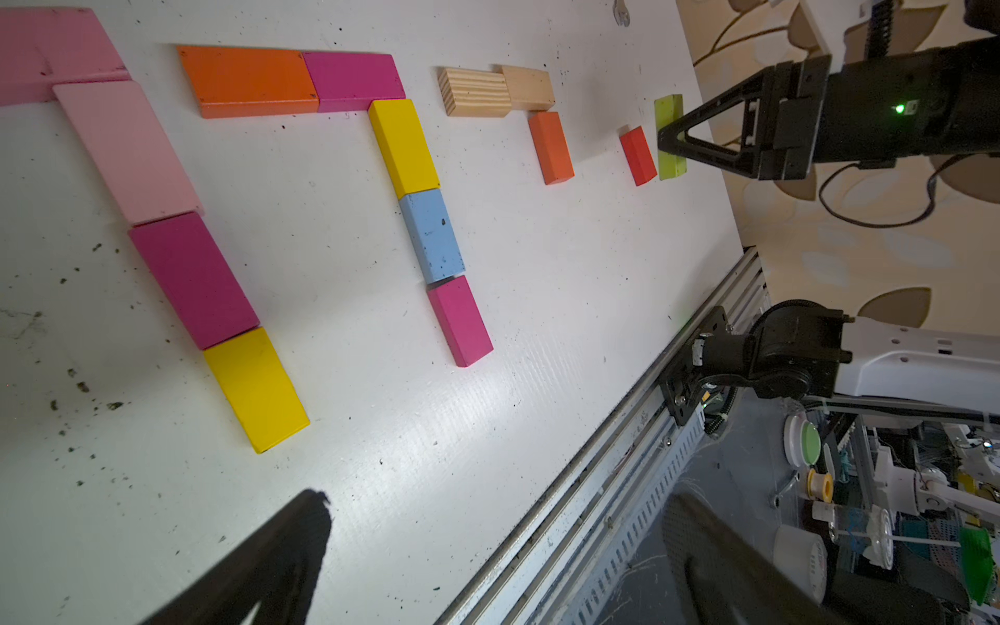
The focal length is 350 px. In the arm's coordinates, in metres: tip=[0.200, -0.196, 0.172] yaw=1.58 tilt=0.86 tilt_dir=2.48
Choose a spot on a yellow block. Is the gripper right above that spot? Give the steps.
Yellow block: at (245, 363)
Going straight down, the gripper lands at: (351, 433)
Offset right in the picture ≈ -0.059 m
Offset up in the picture ≈ 0.040 m
Picture right, in the arm's axes = (cos(yaw), sin(yaw)) = (cos(1.58), sin(1.58)) = (-0.009, 1.000)
Picture up, in the arm's axes = (-sin(yaw), cos(yaw)) = (-1.000, -0.009)
Move = offset right × picture right + offset up × picture up = -0.059 × (-0.009, 1.000) + 0.040 × (-1.000, -0.009) = (-0.039, -0.059) m
New position = tip + move = (0.200, -0.196) + (-0.039, -0.059) = (0.161, -0.255) m
Distance to move = √((-0.039)² + (-0.059)²) = 0.071 m
Lined up (within 0.02 m)? 0.071 ≥ 0.02, so no
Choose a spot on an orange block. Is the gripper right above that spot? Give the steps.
Orange block: at (245, 81)
Going straight down, the gripper lands at: (351, 433)
Offset right in the picture ≈ -0.073 m
Offset up in the picture ≈ 0.185 m
Picture right, in the arm's axes = (cos(yaw), sin(yaw)) = (cos(1.58), sin(1.58)) = (-0.009, 1.000)
Picture up, in the arm's axes = (-sin(yaw), cos(yaw)) = (-1.000, -0.009)
Move = offset right × picture right + offset up × picture up = -0.073 × (-0.009, 1.000) + 0.185 × (-1.000, -0.009) = (-0.184, -0.075) m
New position = tip + move = (0.200, -0.196) + (-0.184, -0.075) = (0.016, -0.271) m
Distance to move = √((-0.184)² + (-0.075)²) = 0.199 m
Lined up (within 0.02 m)? 0.199 ≥ 0.02, so no
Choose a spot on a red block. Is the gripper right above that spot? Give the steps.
Red block: at (633, 139)
Going straight down, the gripper lands at: (351, 433)
Offset right in the picture ≈ 0.292 m
Offset up in the picture ≈ 0.290 m
Picture right, in the arm's axes = (cos(yaw), sin(yaw)) = (cos(1.58), sin(1.58)) = (-0.009, 1.000)
Picture up, in the arm's axes = (-sin(yaw), cos(yaw)) = (-1.000, -0.009)
Move = offset right × picture right + offset up × picture up = 0.292 × (-0.009, 1.000) + 0.290 × (-1.000, -0.009) = (-0.293, 0.289) m
New position = tip + move = (0.200, -0.196) + (-0.293, 0.289) = (-0.093, 0.093) m
Distance to move = √((-0.293)² + 0.289²) = 0.412 m
Lined up (within 0.02 m)? 0.412 ≥ 0.02, so no
